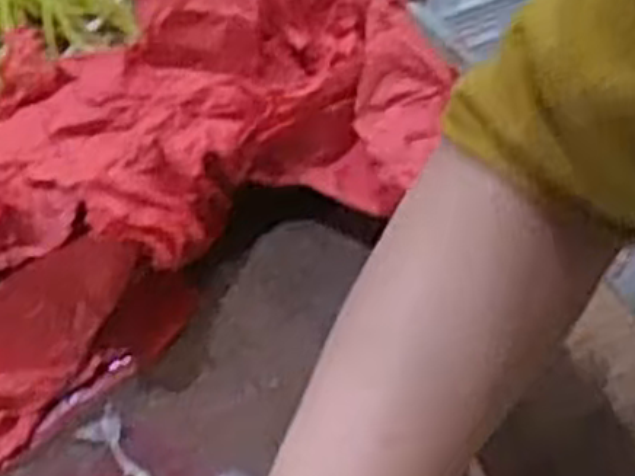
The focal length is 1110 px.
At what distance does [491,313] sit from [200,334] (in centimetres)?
16.0

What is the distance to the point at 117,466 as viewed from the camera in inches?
17.52

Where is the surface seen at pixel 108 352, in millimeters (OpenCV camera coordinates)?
(-87, 48, 464)

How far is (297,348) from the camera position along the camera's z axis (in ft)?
1.565

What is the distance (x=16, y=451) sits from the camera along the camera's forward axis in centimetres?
44.3

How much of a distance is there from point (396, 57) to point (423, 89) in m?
0.018

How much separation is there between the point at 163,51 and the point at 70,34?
6.7 centimetres

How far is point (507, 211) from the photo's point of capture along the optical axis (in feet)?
1.196

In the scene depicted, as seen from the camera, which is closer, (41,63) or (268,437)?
(268,437)

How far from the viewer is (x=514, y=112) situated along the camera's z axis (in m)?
0.362

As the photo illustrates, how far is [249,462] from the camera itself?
1.472ft

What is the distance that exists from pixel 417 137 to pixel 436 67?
0.040m

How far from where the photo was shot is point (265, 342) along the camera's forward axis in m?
0.478

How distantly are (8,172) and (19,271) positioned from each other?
44 millimetres

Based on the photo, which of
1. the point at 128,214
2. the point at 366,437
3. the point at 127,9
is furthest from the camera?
the point at 127,9

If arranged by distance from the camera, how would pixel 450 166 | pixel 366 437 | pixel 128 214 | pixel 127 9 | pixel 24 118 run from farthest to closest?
pixel 127 9 > pixel 24 118 > pixel 128 214 > pixel 450 166 > pixel 366 437

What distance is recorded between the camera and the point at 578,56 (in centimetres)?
33.7

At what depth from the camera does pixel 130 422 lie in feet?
1.495

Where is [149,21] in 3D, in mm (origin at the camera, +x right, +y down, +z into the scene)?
(-80, -104, 524)

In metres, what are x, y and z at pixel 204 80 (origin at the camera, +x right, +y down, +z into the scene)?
(-0.053, -0.073, 0.515)

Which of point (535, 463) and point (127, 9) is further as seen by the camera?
point (127, 9)

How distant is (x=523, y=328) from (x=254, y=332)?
0.471ft

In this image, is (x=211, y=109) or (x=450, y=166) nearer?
(x=450, y=166)
